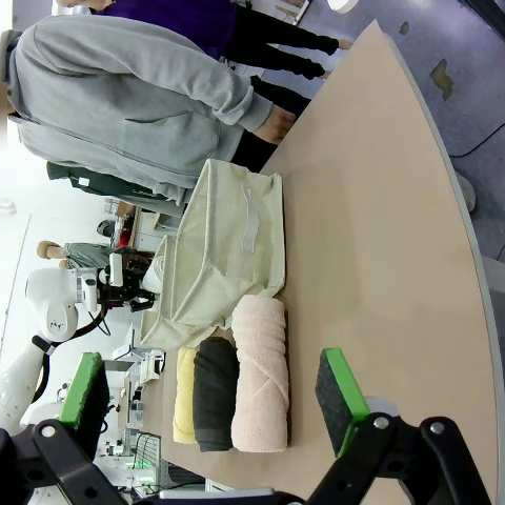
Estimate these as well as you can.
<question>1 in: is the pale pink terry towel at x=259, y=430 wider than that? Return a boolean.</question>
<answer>true</answer>
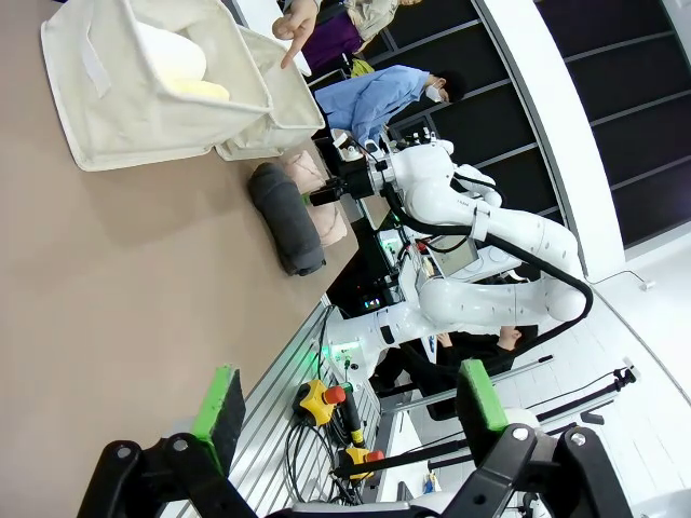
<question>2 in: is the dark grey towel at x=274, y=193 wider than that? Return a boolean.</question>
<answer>true</answer>
